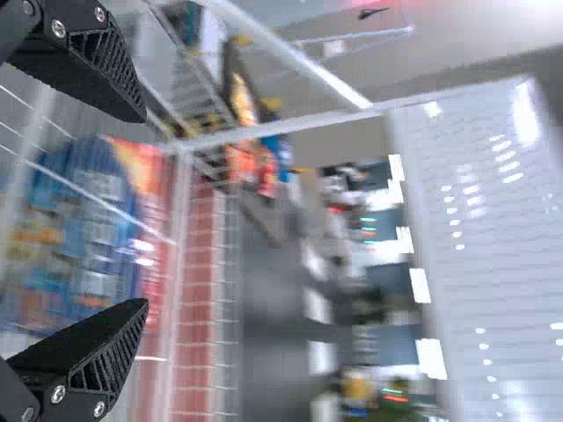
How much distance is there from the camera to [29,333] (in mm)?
406

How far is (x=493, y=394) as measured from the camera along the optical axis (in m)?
0.351

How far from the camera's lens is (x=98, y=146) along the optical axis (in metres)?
0.471

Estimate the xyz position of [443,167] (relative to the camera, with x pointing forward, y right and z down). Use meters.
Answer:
(0.459, 0.210, -0.055)

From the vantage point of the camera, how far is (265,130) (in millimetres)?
568

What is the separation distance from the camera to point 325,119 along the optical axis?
54.0cm

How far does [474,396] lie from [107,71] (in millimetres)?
425

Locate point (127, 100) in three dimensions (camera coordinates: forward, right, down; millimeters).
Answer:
(137, -63, -43)

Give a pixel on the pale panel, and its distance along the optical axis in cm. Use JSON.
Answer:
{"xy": [492, 221], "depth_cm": 41.6}

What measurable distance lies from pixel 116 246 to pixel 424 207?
0.405 meters

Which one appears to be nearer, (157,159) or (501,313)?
(501,313)

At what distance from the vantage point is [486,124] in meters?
0.465

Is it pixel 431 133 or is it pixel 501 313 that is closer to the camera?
pixel 501 313

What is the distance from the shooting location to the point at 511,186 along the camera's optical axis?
0.425 meters

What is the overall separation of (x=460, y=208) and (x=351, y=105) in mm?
211

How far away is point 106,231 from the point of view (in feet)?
1.476

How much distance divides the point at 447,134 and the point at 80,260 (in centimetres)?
50.9

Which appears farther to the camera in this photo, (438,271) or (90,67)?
(438,271)
